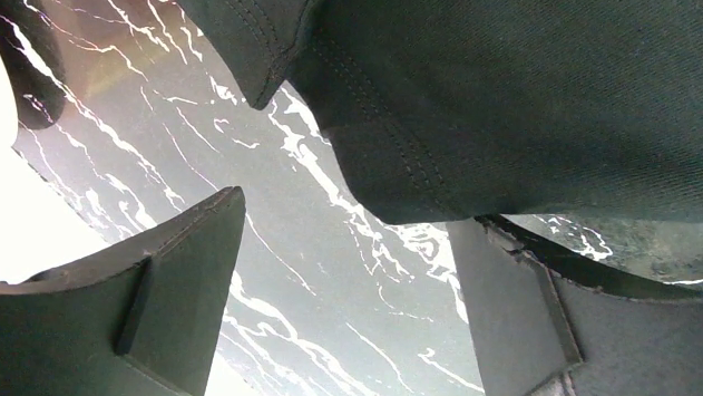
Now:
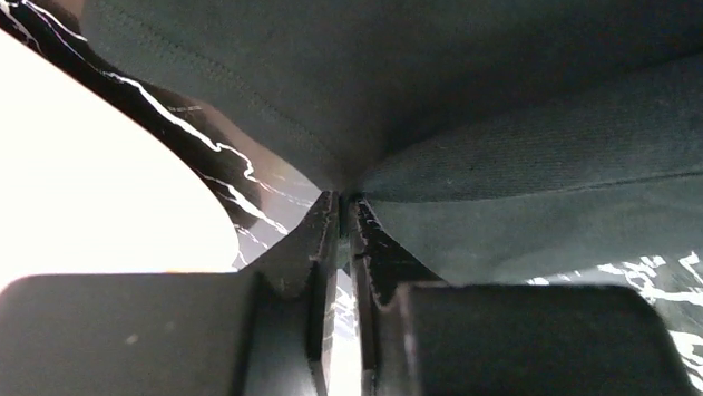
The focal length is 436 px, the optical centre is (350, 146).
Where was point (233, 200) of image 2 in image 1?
[20, 49]
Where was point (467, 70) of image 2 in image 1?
out of view
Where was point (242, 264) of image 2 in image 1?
[43, 166]
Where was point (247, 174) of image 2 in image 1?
[26, 0]
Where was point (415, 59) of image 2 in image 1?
out of view
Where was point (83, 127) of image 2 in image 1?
out of view
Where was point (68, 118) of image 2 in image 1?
out of view
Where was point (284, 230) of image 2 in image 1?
[73, 97]
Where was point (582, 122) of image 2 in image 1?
out of view
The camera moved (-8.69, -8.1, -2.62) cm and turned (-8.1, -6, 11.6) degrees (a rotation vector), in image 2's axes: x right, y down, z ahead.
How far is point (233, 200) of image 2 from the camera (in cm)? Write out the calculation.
In image 1: (20, 49)
Lens distortion: small
Without the rotation = (20, 49) rotated by (8.1, 6, -11.6) degrees = (60, 54)
Parallax in x = 60 - 233 = -173 px
Pixels from centre = 60 - 350 = -290 px
Depth = (focal length * move right - pixels from centre * move ahead) / parallax = (436 * (-8.69) - (-290) * (-2.62)) / (-173) = (-3788.84 - 759.8) / (-173) = -4548.64 / (-173) = 26.3 cm
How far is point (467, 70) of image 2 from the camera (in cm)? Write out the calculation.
In image 1: out of view, so can't triangulate
Depth: about 13.3 cm
